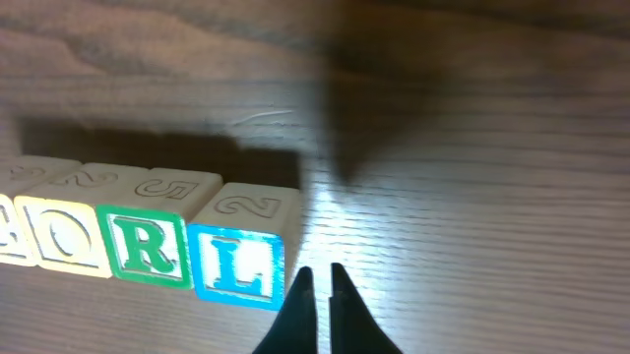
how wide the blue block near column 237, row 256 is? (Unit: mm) Around 30 millimetres.
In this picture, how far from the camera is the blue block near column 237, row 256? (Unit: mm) Around 96 millimetres.
